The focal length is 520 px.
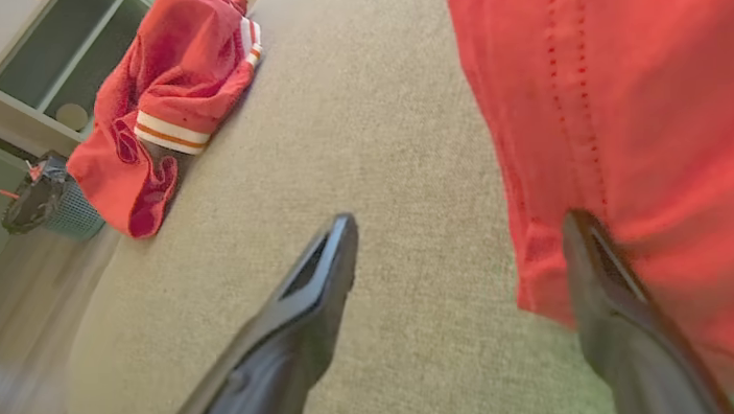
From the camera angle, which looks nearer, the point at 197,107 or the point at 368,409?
the point at 368,409

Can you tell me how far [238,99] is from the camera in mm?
342

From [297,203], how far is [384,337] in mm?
87

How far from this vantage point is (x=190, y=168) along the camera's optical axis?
35.6 centimetres

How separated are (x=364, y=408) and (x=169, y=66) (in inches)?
11.29

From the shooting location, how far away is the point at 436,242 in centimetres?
16.2

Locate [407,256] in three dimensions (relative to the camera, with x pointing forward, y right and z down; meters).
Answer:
(0.169, 0.013, 0.016)

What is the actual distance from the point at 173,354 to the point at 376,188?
0.14 metres

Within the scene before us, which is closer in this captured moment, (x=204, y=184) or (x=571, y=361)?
(x=571, y=361)

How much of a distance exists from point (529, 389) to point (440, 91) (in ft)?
0.36

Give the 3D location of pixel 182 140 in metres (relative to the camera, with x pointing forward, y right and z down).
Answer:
(0.343, -0.114, -0.042)

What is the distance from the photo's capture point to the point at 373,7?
0.885 feet

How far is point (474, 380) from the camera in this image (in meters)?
0.14

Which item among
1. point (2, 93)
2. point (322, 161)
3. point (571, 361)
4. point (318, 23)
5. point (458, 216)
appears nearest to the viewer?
point (571, 361)

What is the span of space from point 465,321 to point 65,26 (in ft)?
7.45

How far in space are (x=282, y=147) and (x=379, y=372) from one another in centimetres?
14.0

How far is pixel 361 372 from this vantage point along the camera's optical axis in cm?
16.7

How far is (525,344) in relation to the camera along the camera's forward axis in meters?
0.13

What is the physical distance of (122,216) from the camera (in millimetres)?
363

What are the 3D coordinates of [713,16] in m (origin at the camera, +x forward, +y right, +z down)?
(0.075, 0.057, -0.031)

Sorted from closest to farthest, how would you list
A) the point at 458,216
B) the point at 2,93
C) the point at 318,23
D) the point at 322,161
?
the point at 458,216 < the point at 322,161 < the point at 318,23 < the point at 2,93

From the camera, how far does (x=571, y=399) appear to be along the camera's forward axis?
0.12m

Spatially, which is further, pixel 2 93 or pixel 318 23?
pixel 2 93
